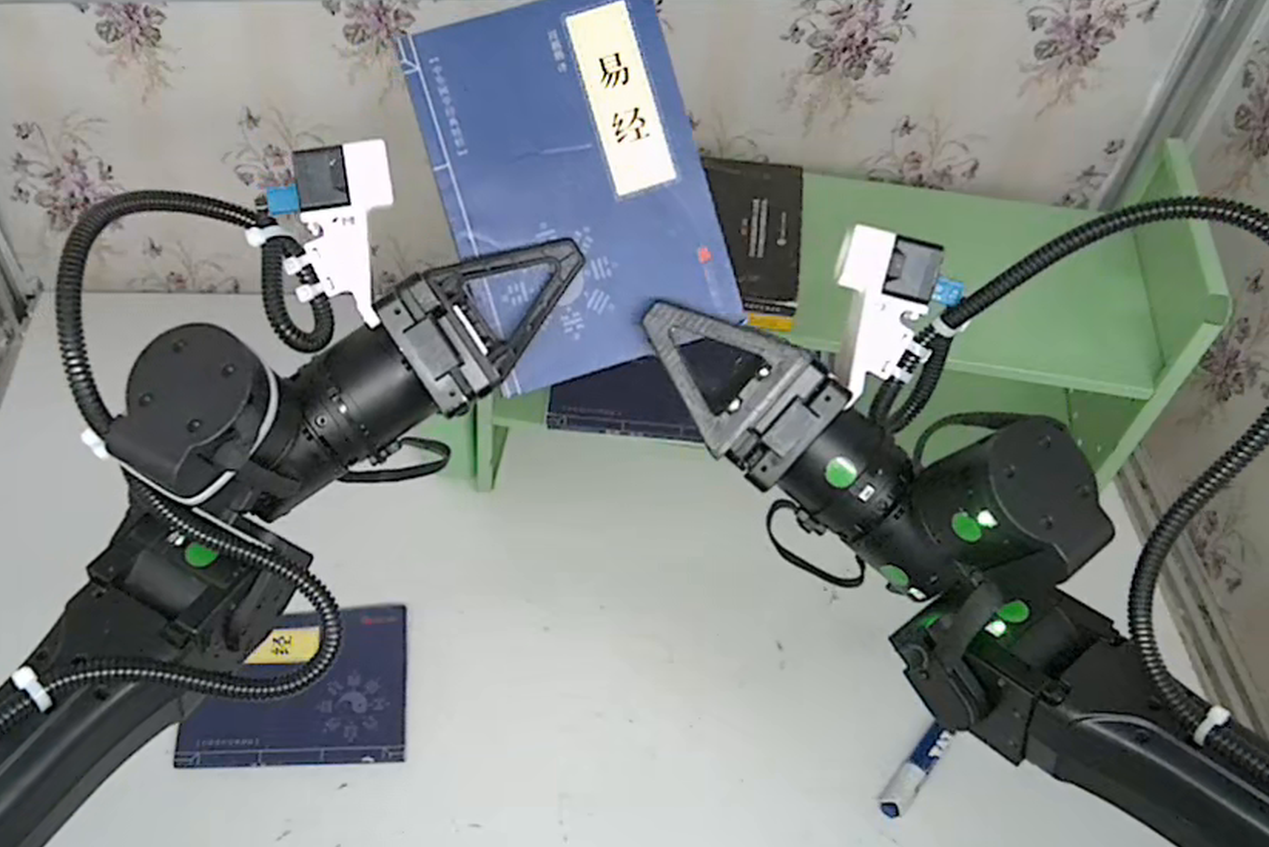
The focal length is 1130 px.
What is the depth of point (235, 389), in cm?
46.9
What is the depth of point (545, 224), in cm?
56.4
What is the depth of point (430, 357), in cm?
51.6
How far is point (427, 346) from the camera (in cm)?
51.8
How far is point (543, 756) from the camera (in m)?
0.898
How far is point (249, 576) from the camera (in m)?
0.518
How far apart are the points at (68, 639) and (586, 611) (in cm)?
56.0
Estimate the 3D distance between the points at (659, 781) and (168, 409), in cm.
57.9
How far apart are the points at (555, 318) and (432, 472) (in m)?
0.107
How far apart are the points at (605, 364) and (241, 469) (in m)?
0.191
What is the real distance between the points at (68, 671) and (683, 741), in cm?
55.6
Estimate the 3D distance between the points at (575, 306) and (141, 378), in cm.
21.3
